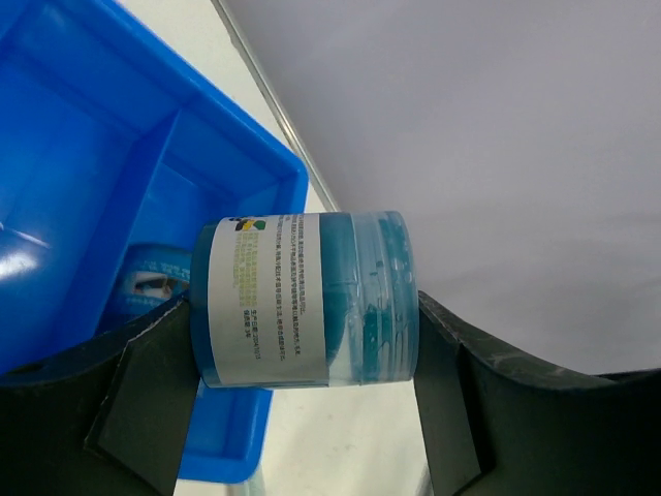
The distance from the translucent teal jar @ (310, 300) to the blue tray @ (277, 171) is 0.176 meters.
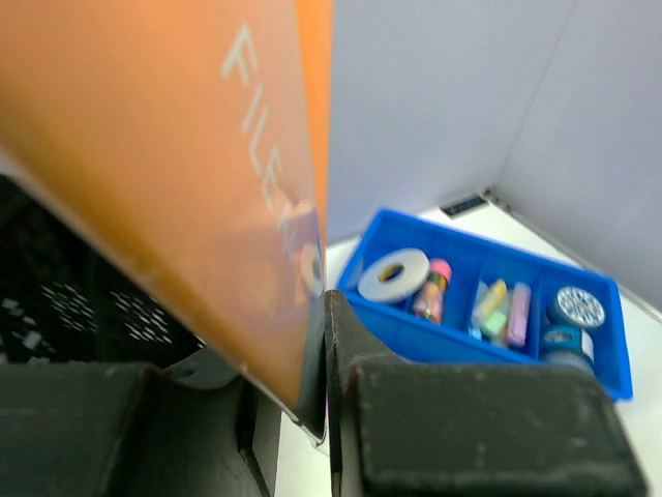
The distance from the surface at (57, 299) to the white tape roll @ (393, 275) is 0.418 meters.
